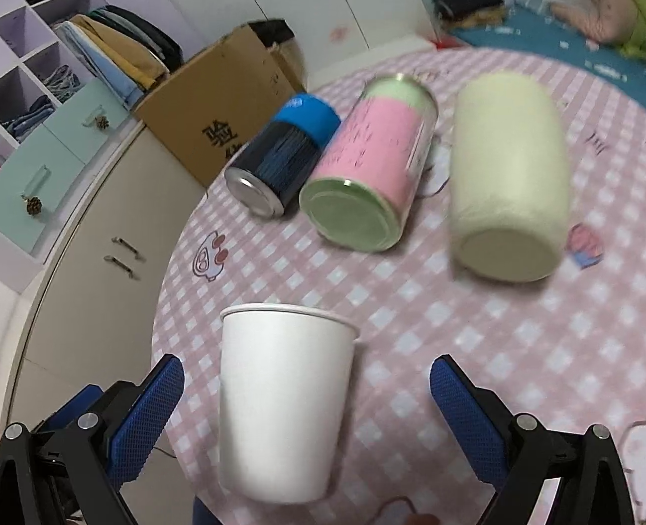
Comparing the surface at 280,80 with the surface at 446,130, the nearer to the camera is the surface at 446,130.
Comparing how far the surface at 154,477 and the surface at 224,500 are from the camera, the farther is the surface at 154,477.
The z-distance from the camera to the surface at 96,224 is 67 centimetres.
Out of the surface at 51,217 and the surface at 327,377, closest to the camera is the surface at 327,377.
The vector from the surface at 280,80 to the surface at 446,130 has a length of 98 centimetres.
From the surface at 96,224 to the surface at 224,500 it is 81 centimetres.
